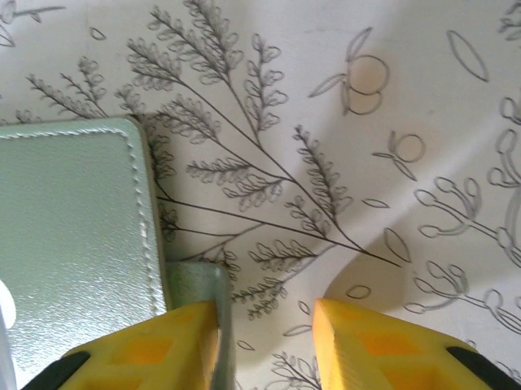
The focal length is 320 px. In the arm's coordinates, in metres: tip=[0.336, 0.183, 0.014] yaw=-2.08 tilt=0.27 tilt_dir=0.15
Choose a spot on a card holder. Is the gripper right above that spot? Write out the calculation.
Card holder: pixel (74, 236)
Where the gripper would land: (268, 310)
Gap right in the image ≈ -0.057 m
Gap up in the image ≈ 0.024 m
Image right, in the arm's axes = (cos(yaw), sin(yaw)) = (cos(-2.08), sin(-2.08)) = (-0.487, -0.873)
Image up, in the arm's axes = (-sin(yaw), cos(yaw)) = (0.873, -0.487)
Move = gap right * image right + gap up * image up = -0.057 * (-0.487, -0.873) + 0.024 * (0.873, -0.487) = (0.049, 0.038) m
Target = tip + move = (0.336, 0.183) + (0.049, 0.038) = (0.385, 0.221) m
Length of the move = sqrt(0.049^2 + 0.038^2) = 0.062 m
Lined up (within 0.02 m)? 0.062 >= 0.02, so no
